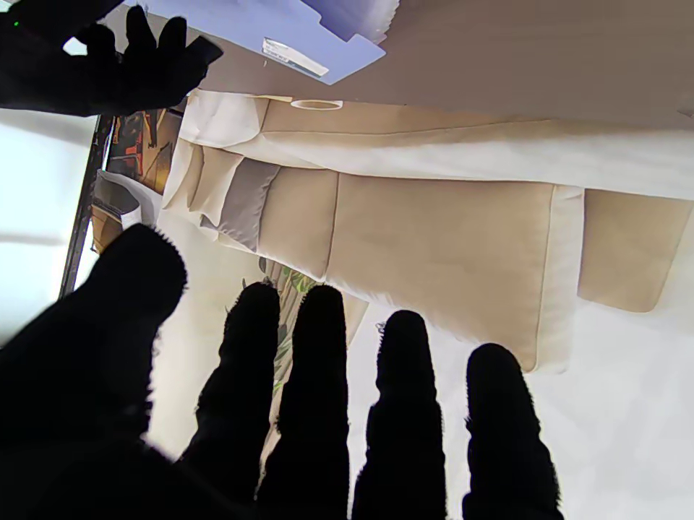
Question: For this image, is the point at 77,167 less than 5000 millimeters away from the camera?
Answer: yes

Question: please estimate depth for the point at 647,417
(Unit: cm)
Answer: It's 37.9 centimeters away.

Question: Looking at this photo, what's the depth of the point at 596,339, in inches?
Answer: About 16.3 inches.

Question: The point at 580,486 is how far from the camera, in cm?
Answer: 39.9 centimeters or so.

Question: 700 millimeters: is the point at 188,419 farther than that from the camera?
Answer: yes

